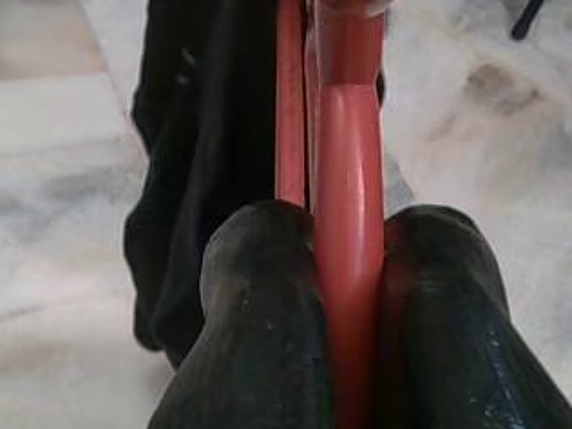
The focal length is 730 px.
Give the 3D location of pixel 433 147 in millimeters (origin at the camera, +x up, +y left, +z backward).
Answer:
(93, -205, -1012)

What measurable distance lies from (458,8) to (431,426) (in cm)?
116.3

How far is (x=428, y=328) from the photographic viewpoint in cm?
6.9

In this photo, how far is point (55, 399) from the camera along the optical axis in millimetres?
779

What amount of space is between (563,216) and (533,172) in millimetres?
74

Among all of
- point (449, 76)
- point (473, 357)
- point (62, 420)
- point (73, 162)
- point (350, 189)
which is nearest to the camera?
point (473, 357)

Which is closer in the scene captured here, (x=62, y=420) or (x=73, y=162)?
(x=62, y=420)

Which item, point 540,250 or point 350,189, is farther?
point 540,250

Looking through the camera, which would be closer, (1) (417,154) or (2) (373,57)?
(2) (373,57)

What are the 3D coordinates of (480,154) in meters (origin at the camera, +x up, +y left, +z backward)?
(0.083, -0.272, -1.017)

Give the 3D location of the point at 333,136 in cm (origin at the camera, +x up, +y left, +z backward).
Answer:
(0.9, -0.6, -8.9)

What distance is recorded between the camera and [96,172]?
0.915 meters

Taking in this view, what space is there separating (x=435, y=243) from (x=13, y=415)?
0.776m

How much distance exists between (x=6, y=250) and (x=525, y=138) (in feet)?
2.347

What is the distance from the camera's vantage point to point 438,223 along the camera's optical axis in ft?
0.290

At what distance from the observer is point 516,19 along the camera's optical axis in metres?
1.146

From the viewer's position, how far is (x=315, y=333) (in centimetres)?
7.0

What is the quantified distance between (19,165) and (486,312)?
91.0 cm

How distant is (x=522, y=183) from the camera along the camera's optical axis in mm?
1004

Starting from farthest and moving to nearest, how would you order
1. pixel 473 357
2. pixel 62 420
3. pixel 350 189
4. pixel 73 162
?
1. pixel 73 162
2. pixel 62 420
3. pixel 350 189
4. pixel 473 357

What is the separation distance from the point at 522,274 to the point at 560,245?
0.075 meters

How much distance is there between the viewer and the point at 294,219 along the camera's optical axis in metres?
0.090

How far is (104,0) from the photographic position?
104.9 centimetres
